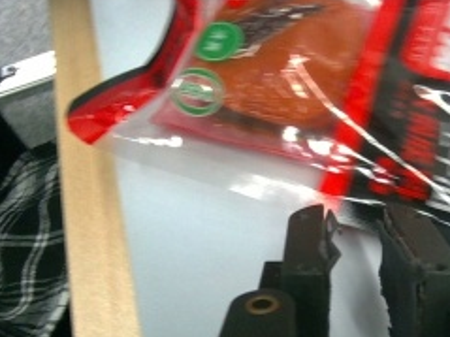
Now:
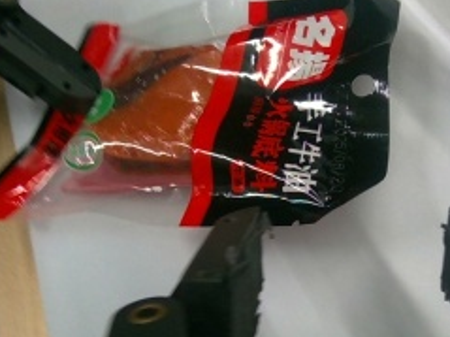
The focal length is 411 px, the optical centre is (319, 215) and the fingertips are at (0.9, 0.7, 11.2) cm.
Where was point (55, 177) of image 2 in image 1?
[155, 114]
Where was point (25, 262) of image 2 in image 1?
[102, 203]
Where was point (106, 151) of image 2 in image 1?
[227, 98]
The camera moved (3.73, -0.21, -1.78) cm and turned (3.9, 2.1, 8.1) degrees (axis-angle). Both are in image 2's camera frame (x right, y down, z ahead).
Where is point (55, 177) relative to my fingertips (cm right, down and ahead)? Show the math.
Same point in image 1: (155, 114)
Lens distortion: small
Without the rotation = (155, 114) rotated by (-3.9, -2.1, -8.1) degrees = (129, 167)
Shift in x = 129 - 55 = 74 px
Pixels from centre = 129 - 319 = -190 px
Depth = (focal length * move right - pixels from centre * move ahead) / shift = (411 * 3.73 - (-190) * (-1.78)) / 74 = (1533.03 - 338.2) / 74 = 1194.83 / 74 = 16.1 cm
Right of the camera = (x - centre x) * depth / focal length = (55 - 319) * 16.1 / 411 = -10.3 cm
Down from the camera = (y - centre y) * depth / focal length = (177 - 215) * 16.1 / 411 = -1.5 cm
From the fingertips = (right, down, depth) - fingertips = (-10.3, -1.5, 16.1) - (0.9, 0.7, 11.2) = (-11.2, -2.2, 4.9) cm
If I closed now, would that point be between the fingertips? no
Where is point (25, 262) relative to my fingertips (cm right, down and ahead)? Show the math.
Same point in image 1: (102, 203)
Lens distortion: small
Without the rotation = (102, 203) rotated by (-3.9, -2.1, -8.1) degrees = (84, 263)
Shift in x = 84 - 25 = 59 px
Pixels from centre = 84 - 319 = -235 px
Depth = (focal length * move right - pixels from centre * move ahead) / shift = (411 * 3.73 - (-235) * (-1.78)) / 59 = (1533.03 - 418.3) / 59 = 1114.73 / 59 = 18.9 cm
Right of the camera ~ -13.7 cm
Down from the camera ~ 2.2 cm
From the fingertips = (right, down, depth) - fingertips = (-13.7, 2.2, 18.9) - (0.9, 0.7, 11.2) = (-14.6, 1.5, 7.7) cm
If I closed now, would that point be between the fingertips? no
